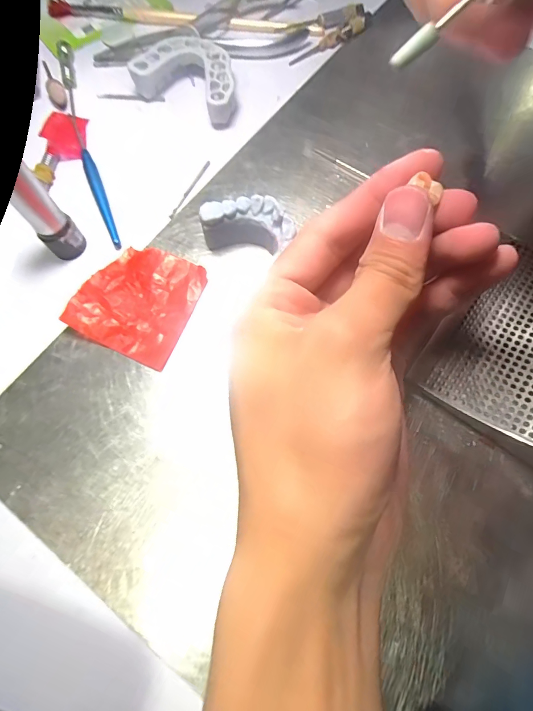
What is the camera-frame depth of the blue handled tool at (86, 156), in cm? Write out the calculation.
Opposite edges: (61, 41), (114, 248)
Physical span parallel to the image plane ≈ 13.0 cm
Span in the image = √((114 - 61)² + (248 - 41)²) = 214 px
Focal length ≈ 390 px
Depth = focal length × physical span / span in the image = 390 × 13.0 / 214 = 23.7 cm
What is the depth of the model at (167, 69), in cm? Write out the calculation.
Opposite edges: (129, 75), (234, 75)
Physical span parallel to the image plane ≈ 6.5 cm
Span in the image = 234 - 129 = 105 px
Depth = focal length × physical span / span in the image = 390 × 6.5 / 105 = 24.1 cm
